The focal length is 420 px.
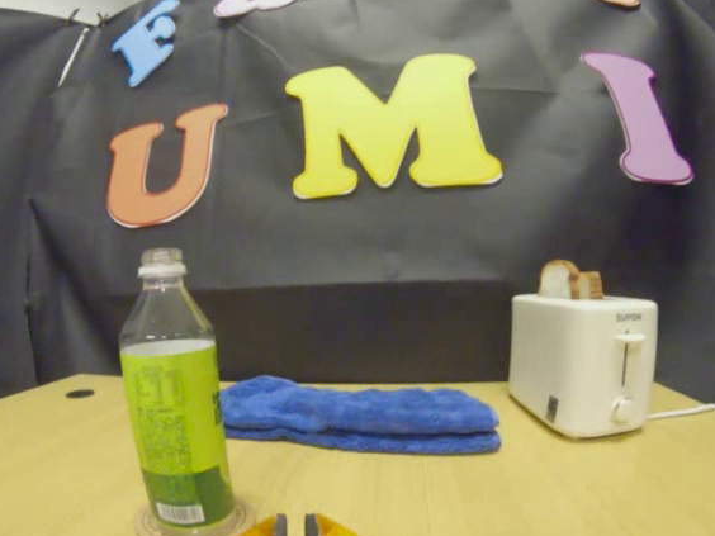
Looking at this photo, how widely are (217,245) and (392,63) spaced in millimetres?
513

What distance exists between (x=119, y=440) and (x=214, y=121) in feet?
2.285

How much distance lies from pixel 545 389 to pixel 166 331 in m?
0.410

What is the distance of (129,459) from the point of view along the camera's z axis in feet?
1.040

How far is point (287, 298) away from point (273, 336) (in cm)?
7.7

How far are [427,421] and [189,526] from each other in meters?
0.258

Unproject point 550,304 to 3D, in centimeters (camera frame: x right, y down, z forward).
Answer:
(22.4, 3.8, 42.8)

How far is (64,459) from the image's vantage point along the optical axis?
11.62 inches

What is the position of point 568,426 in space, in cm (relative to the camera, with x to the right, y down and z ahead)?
(23.4, 17.6, 36.0)

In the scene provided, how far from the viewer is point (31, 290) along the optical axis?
79.2 centimetres

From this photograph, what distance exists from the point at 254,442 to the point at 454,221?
456mm

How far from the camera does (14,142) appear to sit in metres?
0.795

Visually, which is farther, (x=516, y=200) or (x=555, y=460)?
(x=516, y=200)

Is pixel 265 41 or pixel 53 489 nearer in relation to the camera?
pixel 53 489

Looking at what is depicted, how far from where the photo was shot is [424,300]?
0.609 metres

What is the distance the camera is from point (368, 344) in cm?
62.5

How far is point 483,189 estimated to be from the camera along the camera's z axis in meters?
0.610

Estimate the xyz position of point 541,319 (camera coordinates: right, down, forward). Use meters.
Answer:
(0.224, 0.061, 0.449)

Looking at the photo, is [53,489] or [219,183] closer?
[53,489]

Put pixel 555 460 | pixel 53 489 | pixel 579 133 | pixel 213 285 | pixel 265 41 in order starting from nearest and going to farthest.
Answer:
pixel 53 489
pixel 555 460
pixel 579 133
pixel 213 285
pixel 265 41

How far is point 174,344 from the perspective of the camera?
20.4cm

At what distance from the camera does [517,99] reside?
611 millimetres

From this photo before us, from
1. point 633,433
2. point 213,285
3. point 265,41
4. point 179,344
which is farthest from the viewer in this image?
point 265,41
